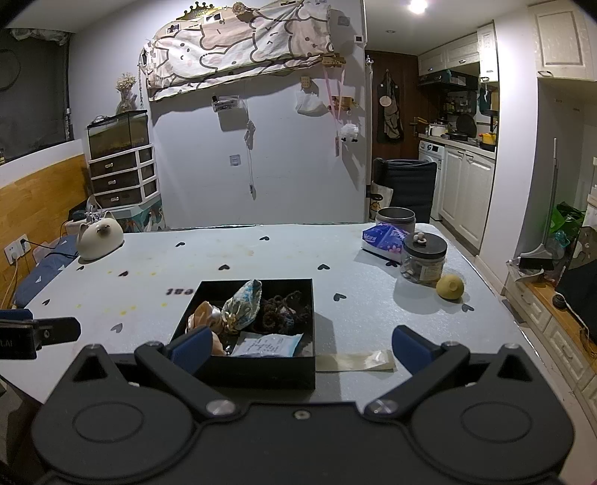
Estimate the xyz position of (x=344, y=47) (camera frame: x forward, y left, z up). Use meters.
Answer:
(1.035, -0.193, 1.013)

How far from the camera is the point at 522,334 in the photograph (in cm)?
38.4

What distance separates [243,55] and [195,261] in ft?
3.414

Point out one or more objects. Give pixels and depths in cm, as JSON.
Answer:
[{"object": "dark scrunchie", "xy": [286, 312], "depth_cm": 42.5}, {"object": "box", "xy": [258, 373], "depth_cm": 33.0}, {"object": "white packet", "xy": [267, 345], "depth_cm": 36.0}, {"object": "strip", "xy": [355, 361], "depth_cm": 38.6}, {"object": "table", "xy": [261, 250], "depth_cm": 72.2}, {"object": "blue floral pouch", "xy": [243, 304], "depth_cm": 38.9}]

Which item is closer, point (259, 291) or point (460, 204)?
point (259, 291)

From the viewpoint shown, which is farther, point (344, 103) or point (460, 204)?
point (460, 204)

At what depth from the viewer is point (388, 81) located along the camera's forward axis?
2810 mm

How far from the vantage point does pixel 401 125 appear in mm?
3047

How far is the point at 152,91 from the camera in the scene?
1103mm

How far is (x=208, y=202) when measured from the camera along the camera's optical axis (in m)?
1.451

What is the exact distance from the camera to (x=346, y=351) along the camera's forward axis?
0.409 meters

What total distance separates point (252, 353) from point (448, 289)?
38.4 centimetres

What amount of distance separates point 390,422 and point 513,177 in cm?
201.1

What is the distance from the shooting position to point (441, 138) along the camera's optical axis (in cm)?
243.1

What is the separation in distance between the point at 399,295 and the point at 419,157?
119.71 inches

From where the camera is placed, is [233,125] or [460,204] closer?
[233,125]

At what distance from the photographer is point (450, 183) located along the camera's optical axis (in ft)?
7.828

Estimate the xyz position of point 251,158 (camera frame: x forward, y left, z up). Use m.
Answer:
(1.343, 0.273, 0.513)
